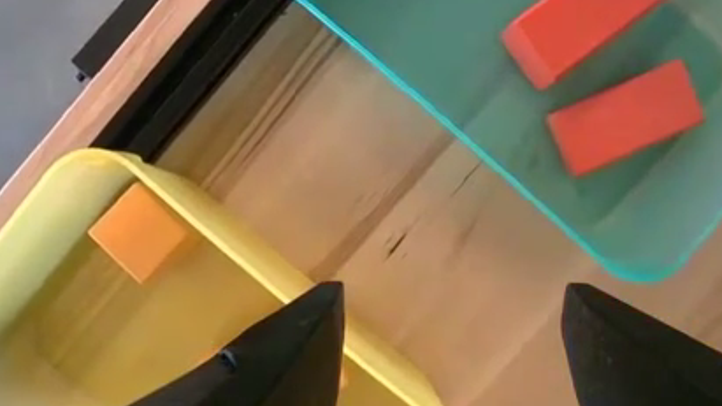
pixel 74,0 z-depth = 112.0 cm
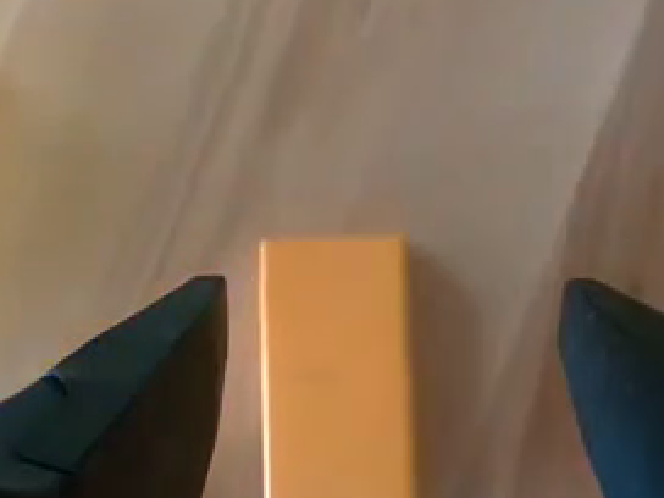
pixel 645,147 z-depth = 16.5 cm
